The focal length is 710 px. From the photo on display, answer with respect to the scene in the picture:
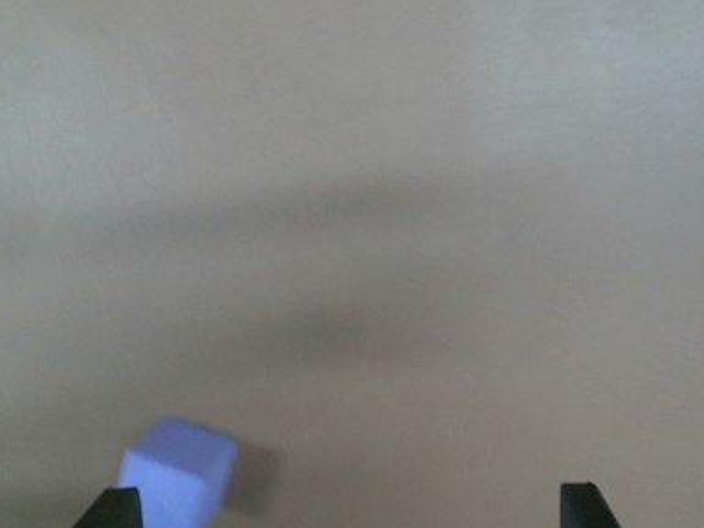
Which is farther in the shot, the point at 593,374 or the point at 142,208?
the point at 142,208

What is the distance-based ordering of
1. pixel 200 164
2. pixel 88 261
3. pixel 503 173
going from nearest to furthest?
pixel 503 173, pixel 200 164, pixel 88 261

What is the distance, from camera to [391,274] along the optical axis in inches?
19.58

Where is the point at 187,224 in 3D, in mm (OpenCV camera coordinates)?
(-117, -29, 519)

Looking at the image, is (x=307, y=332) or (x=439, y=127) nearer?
(x=439, y=127)

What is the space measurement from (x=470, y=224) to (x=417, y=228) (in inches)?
1.44

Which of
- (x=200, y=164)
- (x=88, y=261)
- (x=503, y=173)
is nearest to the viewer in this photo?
(x=503, y=173)

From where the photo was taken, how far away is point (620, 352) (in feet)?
1.566

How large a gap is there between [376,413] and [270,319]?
0.338 ft

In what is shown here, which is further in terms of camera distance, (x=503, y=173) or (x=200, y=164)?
(x=200, y=164)

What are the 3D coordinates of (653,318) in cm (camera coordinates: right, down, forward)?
(20.4, 3.7, 46.8)

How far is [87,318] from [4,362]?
0.270 feet

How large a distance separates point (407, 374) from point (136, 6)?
320 millimetres

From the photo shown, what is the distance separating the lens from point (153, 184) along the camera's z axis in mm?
518

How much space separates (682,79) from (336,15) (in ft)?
0.749

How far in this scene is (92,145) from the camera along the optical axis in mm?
520

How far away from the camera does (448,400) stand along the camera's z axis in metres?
0.509

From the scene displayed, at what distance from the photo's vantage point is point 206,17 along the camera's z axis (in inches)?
19.07

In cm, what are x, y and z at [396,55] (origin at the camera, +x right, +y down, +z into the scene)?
(3.0, -13.8, 46.5)

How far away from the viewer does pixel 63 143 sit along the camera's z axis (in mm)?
524

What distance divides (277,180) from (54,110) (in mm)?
172

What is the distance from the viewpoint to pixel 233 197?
50.8 centimetres

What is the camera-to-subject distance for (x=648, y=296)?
0.465 m
